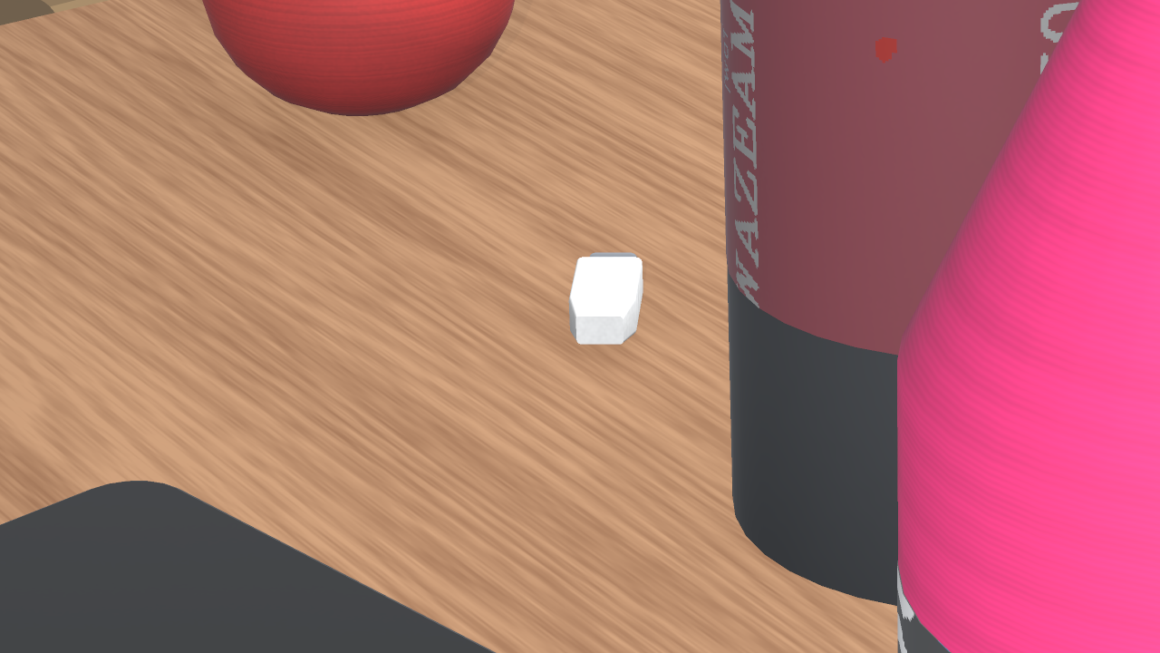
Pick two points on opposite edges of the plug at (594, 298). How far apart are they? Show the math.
Actual span ≈ 1.2 cm
Endpoints: (569, 298), (641, 298)
Span in the image = 641 − 569 = 72 px
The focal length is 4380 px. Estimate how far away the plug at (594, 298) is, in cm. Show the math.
Distance = focal length × actual span / span in the image = 4380 × 1.2 / 72 = 73.0 cm
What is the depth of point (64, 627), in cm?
61.8
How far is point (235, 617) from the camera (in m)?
0.62
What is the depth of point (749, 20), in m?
0.62
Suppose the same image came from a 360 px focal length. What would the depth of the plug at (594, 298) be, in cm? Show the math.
Distance = focal length × actual span / span in the image = 360 × 1.2 / 72 = 6.0 cm
